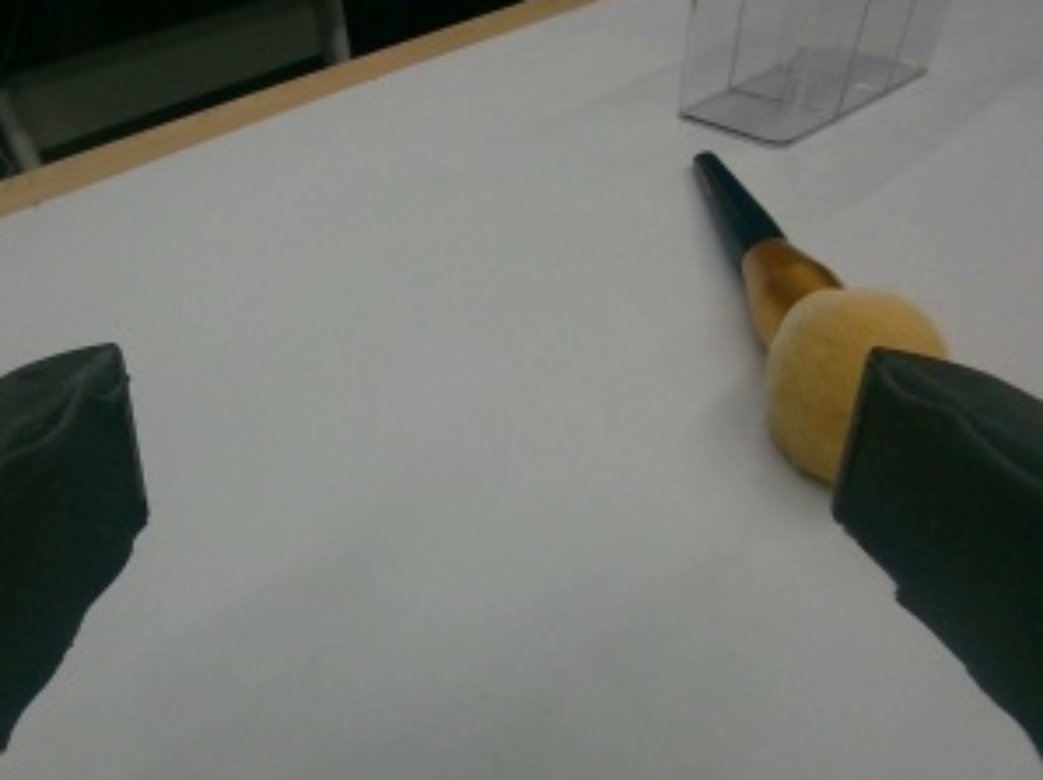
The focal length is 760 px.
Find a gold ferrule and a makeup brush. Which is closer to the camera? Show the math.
Gold ferrule: pixel (785, 278), depth ≈ 22.4 cm
Makeup brush: pixel (820, 323), depth ≈ 18.6 cm
Comparison: 18.6 < 22.4
Answer: makeup brush
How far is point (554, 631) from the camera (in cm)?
17.6
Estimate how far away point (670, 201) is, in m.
0.314
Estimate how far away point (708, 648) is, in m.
0.169
